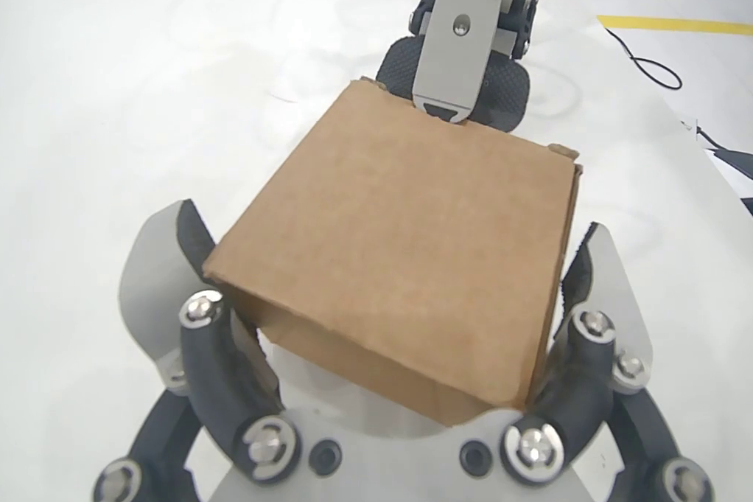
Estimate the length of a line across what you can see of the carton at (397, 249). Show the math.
Physical size ≈ 8.2 cm
Endpoints: (253, 199), (555, 304)
Size in pixels = sqrt((555 - 253)^2 + (304 - 199)^2) = 320 px
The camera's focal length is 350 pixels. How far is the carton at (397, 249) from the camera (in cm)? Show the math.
Distance = focal length * physical size / size in pixels = 350 * 8.2 / 320 = 9.0 cm
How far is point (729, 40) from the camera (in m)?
1.55
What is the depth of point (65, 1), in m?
0.27
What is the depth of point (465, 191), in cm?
9.9
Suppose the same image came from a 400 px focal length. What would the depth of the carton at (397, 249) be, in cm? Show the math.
Distance = focal length * physical size / size in pixels = 400 * 8.2 / 320 = 10.2 cm
